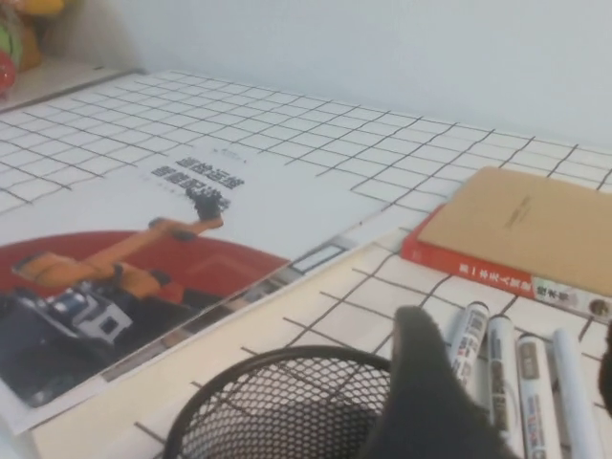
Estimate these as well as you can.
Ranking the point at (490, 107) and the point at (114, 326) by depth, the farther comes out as the point at (490, 107).
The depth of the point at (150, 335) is 31.9 cm.
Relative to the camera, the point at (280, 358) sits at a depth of 20.9 cm.
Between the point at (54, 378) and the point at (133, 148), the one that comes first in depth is the point at (54, 378).
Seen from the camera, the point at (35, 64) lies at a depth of 115.0 cm.
